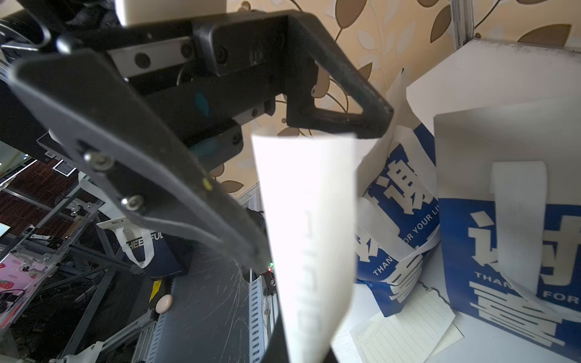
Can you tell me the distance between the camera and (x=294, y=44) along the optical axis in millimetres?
139

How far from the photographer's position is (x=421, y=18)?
0.61 meters

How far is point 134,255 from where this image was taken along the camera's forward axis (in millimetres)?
620

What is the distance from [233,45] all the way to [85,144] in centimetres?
8.4

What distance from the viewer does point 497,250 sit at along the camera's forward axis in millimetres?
180

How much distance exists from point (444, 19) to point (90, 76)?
0.88m

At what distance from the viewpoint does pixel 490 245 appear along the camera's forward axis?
18.4 cm

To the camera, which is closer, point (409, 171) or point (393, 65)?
point (409, 171)

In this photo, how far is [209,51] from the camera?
0.11 m

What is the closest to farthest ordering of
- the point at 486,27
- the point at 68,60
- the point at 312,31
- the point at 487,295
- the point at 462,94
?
the point at 68,60, the point at 312,31, the point at 487,295, the point at 462,94, the point at 486,27

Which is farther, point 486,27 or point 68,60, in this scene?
point 486,27

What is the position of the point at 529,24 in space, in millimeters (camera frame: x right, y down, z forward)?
(546, -334, 473)

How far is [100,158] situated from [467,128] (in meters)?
0.22

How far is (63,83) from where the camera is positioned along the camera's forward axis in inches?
2.46

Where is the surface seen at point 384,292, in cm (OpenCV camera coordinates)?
(11.9, 14.4, 27.3)

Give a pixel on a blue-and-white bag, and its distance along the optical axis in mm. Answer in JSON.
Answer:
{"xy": [509, 245], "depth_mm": 166}

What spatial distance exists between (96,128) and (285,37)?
0.404 feet

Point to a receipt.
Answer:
(308, 227)

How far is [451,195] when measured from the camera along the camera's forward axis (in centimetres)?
18.6
